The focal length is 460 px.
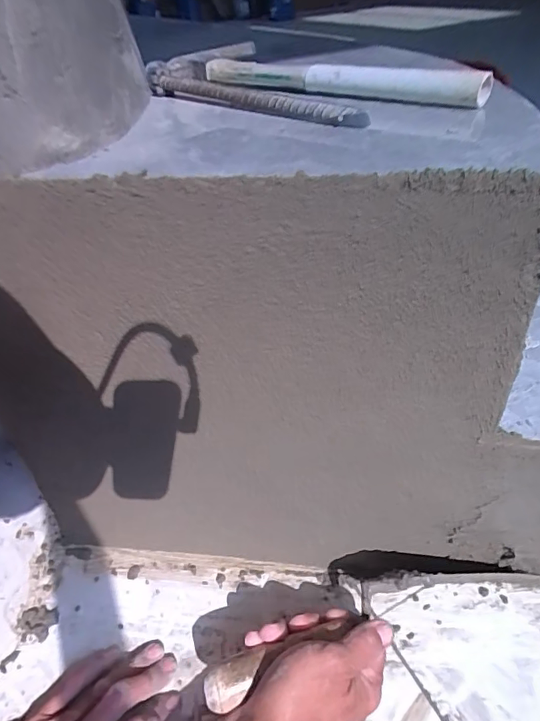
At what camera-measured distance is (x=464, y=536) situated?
15.41 inches

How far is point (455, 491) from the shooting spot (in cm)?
35.4

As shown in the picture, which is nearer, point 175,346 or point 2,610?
point 175,346

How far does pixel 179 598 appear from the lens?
45.0 centimetres

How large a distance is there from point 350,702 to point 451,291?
27.9cm

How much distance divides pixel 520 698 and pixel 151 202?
1.497 ft

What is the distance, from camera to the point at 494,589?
0.429 metres

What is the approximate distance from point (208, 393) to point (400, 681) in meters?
0.292

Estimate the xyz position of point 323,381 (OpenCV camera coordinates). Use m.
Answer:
(0.035, 0.014, 0.302)

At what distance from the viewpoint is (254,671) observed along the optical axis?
1.100ft

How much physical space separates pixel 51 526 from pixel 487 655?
17.87 inches

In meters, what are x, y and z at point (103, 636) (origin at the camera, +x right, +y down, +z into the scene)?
(-0.154, 0.255, 0.428)

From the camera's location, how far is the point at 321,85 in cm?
34.9

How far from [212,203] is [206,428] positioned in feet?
0.575

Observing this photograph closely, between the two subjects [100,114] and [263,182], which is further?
[100,114]

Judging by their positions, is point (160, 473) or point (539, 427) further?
point (160, 473)

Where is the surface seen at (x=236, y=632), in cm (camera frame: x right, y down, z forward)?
(-3.1, 25.0, 42.5)

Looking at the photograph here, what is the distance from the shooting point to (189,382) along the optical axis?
0.325 metres

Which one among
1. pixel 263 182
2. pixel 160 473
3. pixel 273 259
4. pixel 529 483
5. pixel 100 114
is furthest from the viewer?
pixel 160 473

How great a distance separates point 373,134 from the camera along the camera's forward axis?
1.117 feet

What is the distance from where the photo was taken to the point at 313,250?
245mm

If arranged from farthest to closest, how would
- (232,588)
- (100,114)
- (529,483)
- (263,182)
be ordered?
(232,588) → (529,483) → (100,114) → (263,182)

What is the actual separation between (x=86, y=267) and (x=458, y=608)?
425 millimetres
